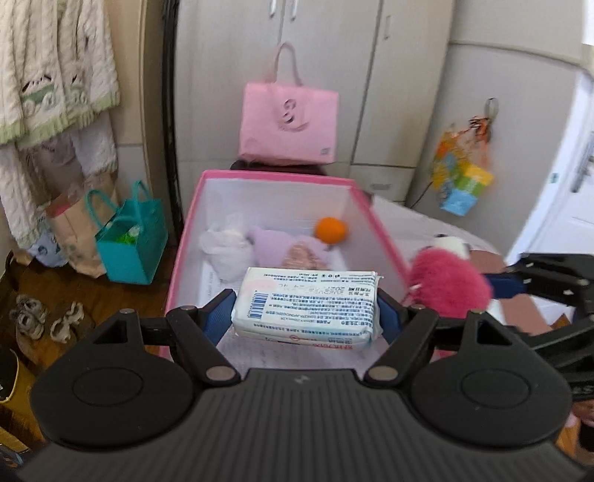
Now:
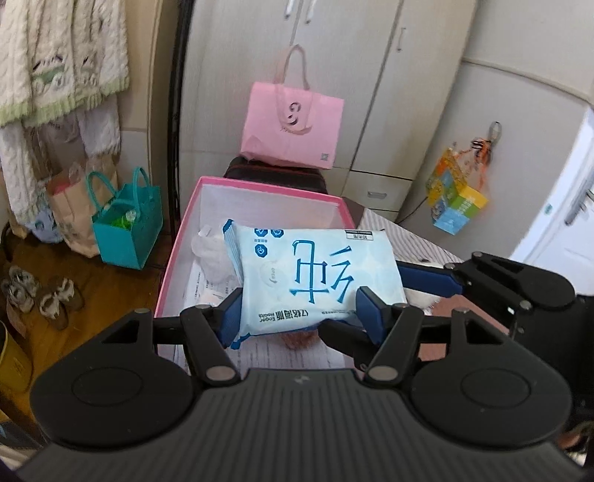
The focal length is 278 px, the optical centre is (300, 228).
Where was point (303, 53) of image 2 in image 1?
[292, 51]
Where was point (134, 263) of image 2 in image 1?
[142, 278]
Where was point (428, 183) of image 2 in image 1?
[431, 168]
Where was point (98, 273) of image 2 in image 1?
[107, 293]
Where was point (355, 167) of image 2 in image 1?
[356, 160]
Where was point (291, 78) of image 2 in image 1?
[283, 76]
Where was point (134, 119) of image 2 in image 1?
[128, 134]
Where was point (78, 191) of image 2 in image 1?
[78, 211]
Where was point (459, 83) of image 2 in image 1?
[449, 66]
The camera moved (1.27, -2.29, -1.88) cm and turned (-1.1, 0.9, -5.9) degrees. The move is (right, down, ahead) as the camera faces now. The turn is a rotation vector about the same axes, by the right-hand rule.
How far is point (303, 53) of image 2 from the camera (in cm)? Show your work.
Match in image 1: (292, 51)
Lens distortion: too large to triangulate
Depth ≈ 81.7 cm
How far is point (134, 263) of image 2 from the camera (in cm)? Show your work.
Match in image 1: (142, 278)
Lens distortion: too large to triangulate
Depth ≈ 85.6 cm
